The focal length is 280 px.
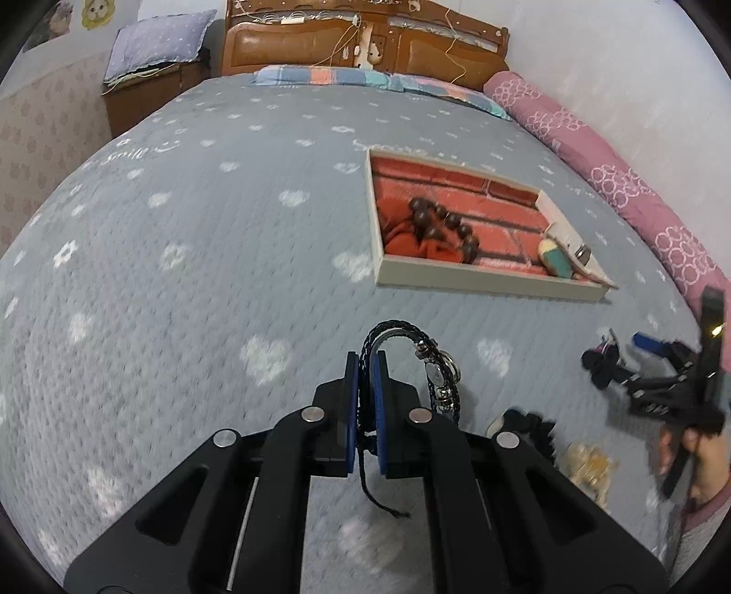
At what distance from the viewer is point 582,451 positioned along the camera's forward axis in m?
0.155

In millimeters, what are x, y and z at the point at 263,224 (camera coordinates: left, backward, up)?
(112, -292, 74)

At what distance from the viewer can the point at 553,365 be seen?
224mm

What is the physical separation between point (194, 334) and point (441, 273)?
21.5 centimetres

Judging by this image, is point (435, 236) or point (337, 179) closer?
point (435, 236)

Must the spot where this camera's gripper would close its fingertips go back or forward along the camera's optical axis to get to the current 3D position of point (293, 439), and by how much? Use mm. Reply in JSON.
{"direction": "back", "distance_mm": 68}

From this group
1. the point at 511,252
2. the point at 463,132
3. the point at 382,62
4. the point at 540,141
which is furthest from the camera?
the point at 382,62

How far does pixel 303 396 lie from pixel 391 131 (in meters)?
0.606

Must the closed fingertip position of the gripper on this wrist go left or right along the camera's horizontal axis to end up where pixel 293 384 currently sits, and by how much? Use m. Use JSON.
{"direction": "left", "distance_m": 0.050}

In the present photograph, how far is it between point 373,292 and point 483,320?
0.107 metres

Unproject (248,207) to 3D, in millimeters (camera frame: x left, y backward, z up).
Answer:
(141, -309, 101)

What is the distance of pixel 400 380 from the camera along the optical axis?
0.200 m

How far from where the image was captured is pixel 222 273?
23.7 centimetres

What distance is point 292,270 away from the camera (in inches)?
9.99

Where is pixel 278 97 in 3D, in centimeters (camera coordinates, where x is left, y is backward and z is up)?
(28.8, -74.5, 64.3)

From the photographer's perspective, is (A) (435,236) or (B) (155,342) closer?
(B) (155,342)

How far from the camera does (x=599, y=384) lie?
209mm

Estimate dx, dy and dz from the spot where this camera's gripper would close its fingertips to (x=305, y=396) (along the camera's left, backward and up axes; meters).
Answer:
(0.041, -0.051, -0.037)

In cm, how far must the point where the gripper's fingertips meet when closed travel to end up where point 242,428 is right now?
10.1

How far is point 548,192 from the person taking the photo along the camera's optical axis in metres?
0.523

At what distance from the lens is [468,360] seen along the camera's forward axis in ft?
0.715

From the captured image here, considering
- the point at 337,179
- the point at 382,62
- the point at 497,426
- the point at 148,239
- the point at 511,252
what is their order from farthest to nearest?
1. the point at 382,62
2. the point at 337,179
3. the point at 511,252
4. the point at 148,239
5. the point at 497,426

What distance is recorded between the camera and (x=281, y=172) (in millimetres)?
377

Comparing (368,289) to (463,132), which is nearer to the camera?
(368,289)

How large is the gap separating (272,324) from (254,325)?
1.5 cm

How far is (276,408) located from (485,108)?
1521 millimetres

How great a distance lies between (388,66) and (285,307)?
1.676 metres
